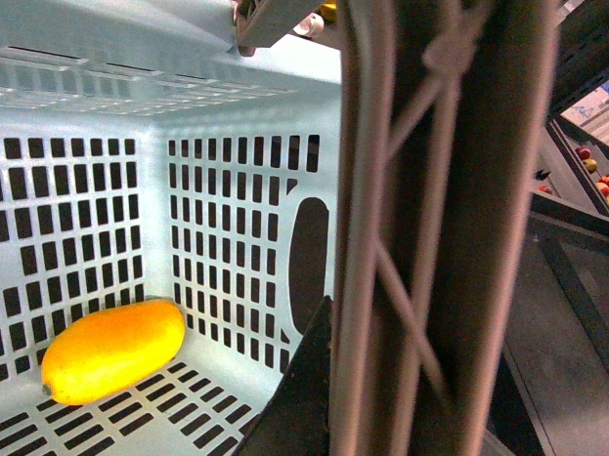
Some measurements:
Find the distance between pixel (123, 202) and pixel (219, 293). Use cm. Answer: 10.9 cm
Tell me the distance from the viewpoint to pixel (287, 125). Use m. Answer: 0.249 m
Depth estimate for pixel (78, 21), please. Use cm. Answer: 10.2 cm
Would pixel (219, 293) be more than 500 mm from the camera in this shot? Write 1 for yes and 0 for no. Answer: 0
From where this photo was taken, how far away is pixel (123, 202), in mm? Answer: 319 mm
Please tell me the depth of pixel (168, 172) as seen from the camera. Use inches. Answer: 12.8 in
